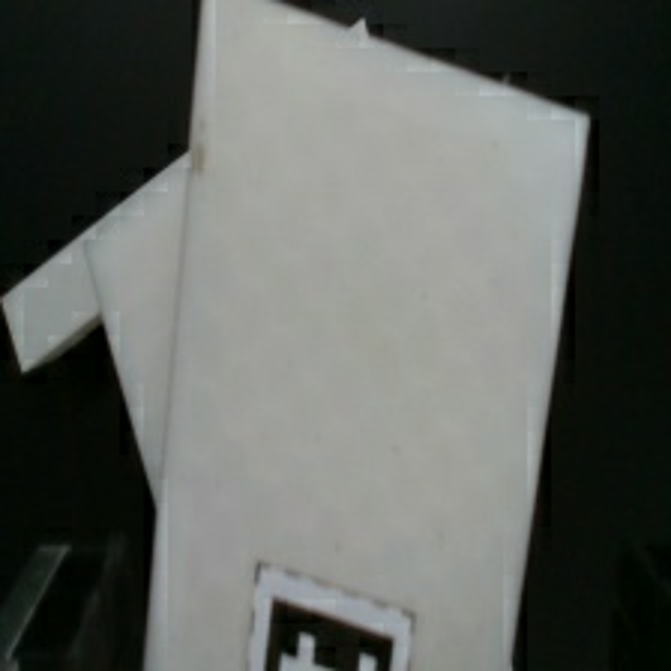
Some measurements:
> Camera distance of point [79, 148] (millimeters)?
Depth: 233 millimeters.
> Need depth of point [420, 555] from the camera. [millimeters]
Its depth is about 76 millimeters.
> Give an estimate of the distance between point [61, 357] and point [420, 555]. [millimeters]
About 224 millimeters apart.
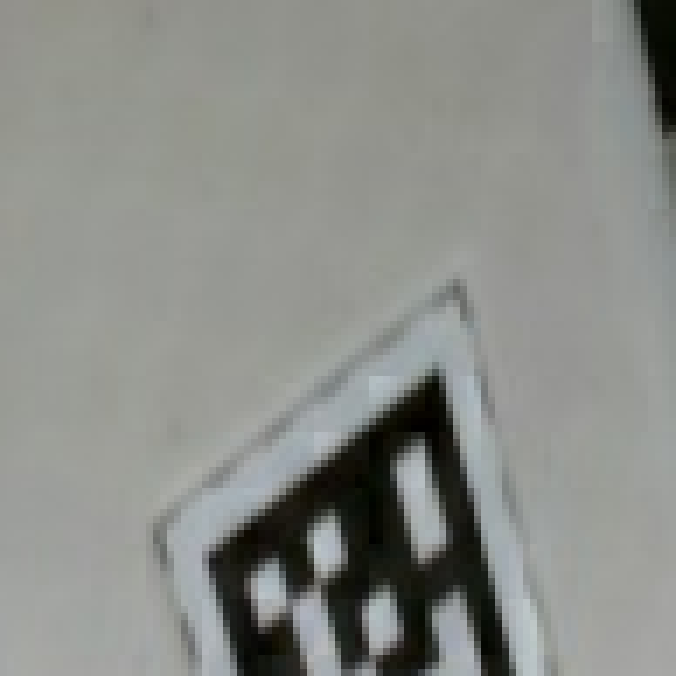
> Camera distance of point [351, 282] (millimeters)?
Depth: 82 millimeters.
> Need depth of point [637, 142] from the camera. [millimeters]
Its depth is about 81 millimeters.
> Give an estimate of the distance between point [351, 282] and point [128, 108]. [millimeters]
About 18 millimeters apart.
